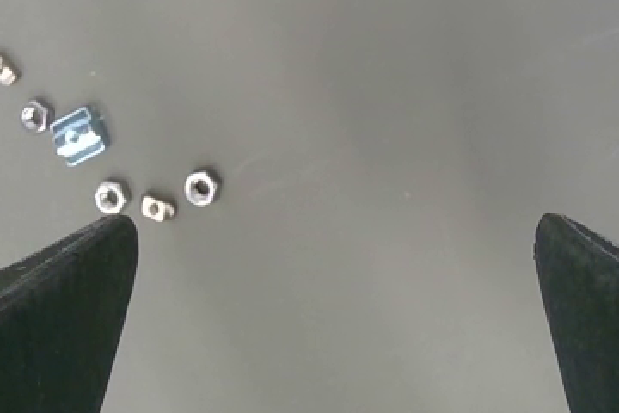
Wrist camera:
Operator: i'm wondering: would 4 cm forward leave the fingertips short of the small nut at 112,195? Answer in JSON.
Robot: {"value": true}
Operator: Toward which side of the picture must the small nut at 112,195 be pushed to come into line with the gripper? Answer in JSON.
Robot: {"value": "right"}
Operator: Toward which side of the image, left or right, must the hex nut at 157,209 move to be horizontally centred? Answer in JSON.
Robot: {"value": "right"}
